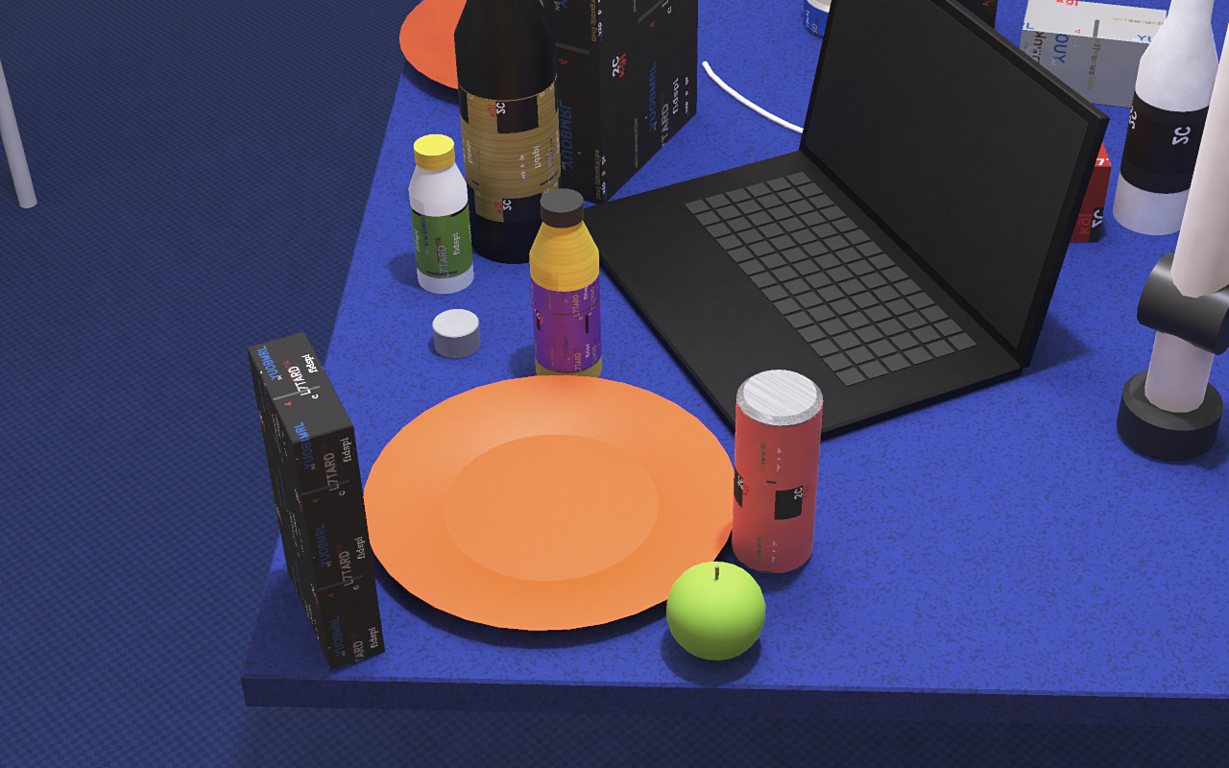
What's the depth to the box at pixel [1091, 45]? Answer: roughly 161 centimetres
Quick one: depth of point [420, 717]? Answer: roughly 216 centimetres
Camera distance of point [368, 633]? Answer: roughly 113 centimetres
I want to know how far point [279, 101] is from the bottle at pixel [566, 290]. Answer: roughly 211 centimetres
Which is further into the scene, point [1060, 30] or the bottle at pixel [566, 290]? Answer: point [1060, 30]
